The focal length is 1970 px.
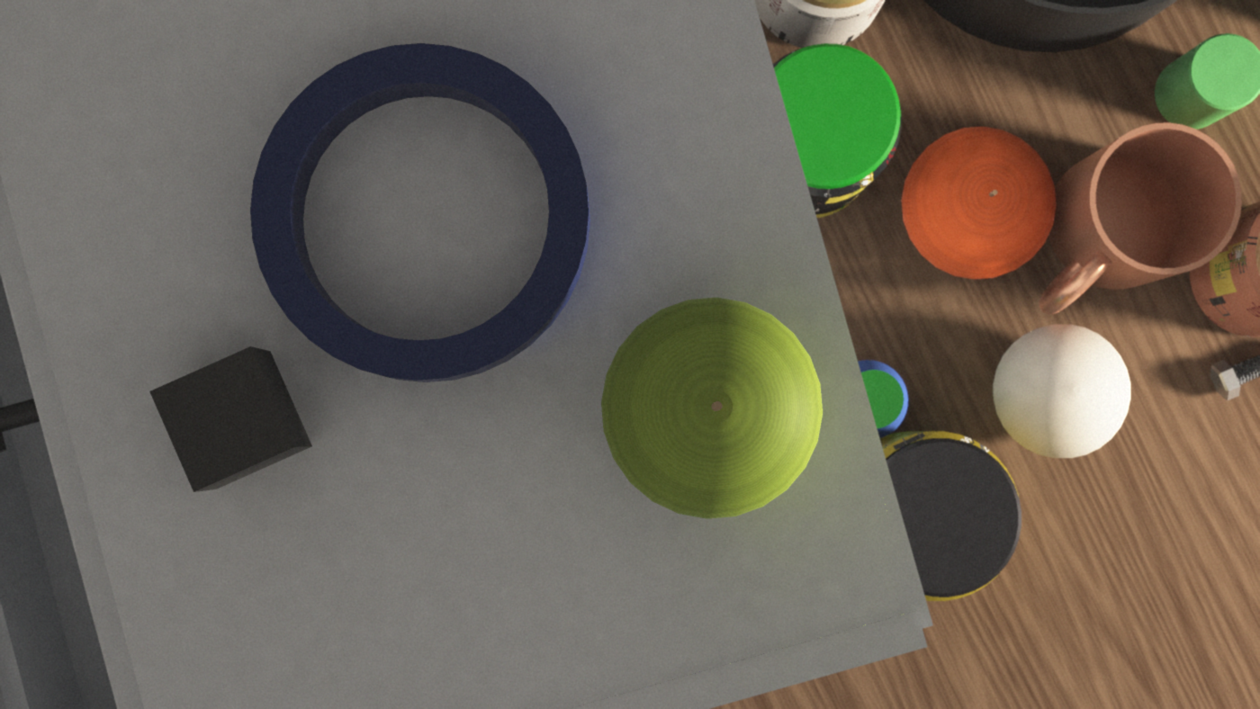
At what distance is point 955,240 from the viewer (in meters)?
1.034

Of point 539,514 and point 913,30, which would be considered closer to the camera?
point 539,514

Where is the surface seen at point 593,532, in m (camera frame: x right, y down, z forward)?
(-0.011, 0.054, 0.598)

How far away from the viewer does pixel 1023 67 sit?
1.104 metres

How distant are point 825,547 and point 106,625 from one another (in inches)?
8.80

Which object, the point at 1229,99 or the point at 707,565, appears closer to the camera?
the point at 707,565

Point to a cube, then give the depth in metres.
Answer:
(230, 418), 0.567 metres

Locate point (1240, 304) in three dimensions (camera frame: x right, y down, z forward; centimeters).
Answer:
(31.9, -2.6, 102.7)

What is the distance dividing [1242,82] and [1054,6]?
0.399 ft

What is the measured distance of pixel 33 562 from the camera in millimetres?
772

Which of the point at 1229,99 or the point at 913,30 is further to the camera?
the point at 913,30

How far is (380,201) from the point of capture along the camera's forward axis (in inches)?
23.70

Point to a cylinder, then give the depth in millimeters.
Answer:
(1210,81), 1034 millimeters

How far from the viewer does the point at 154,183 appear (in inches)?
23.71

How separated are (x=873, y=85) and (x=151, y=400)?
19.02 inches

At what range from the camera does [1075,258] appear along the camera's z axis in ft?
3.503

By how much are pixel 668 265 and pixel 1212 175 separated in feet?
1.702

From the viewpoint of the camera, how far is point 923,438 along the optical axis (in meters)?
0.994

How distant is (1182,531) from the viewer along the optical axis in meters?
1.093
